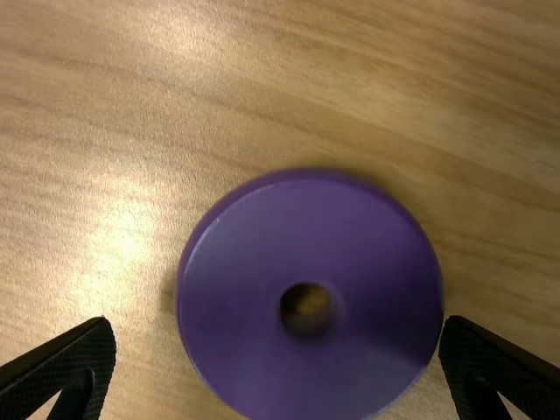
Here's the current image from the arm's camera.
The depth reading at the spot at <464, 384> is 8.2 centimetres.
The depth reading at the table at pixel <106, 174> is 10.9 centimetres.
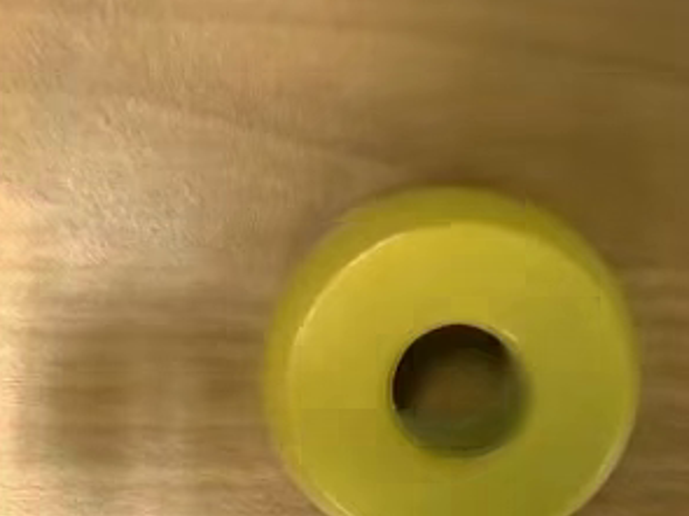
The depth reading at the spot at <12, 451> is 13.1 centimetres.
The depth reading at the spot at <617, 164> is 13.1 centimetres.
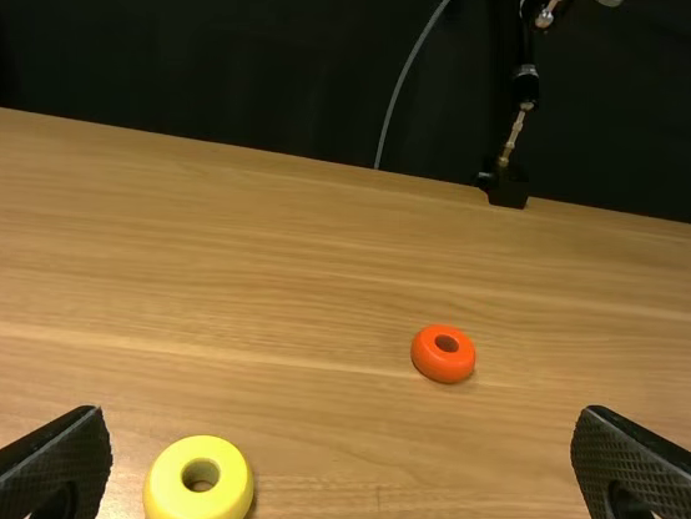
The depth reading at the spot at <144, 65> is 62.4 centimetres.
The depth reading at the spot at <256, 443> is 25.8 centimetres.
